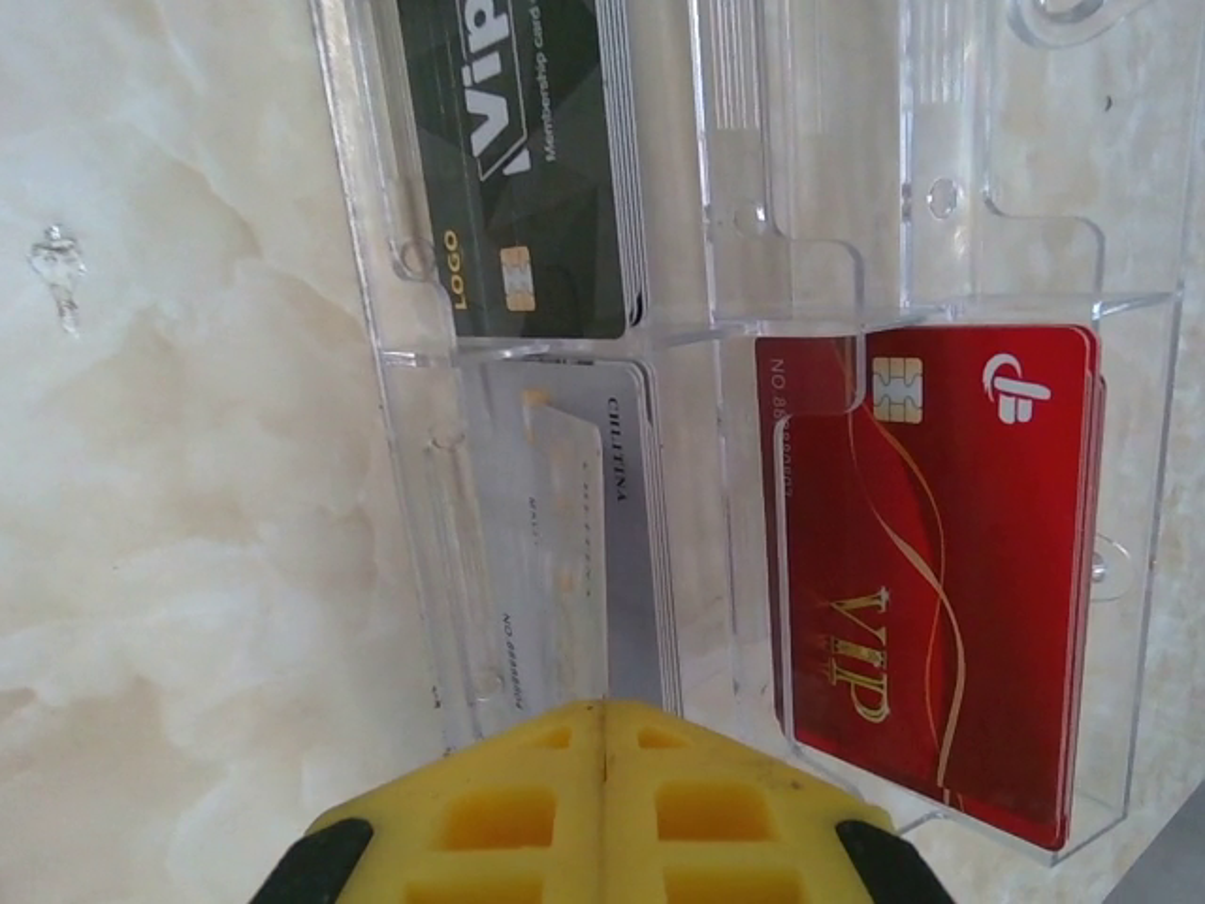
width across the red card at (931,513): 55 mm
depth to the red card at (931,513): 123 mm
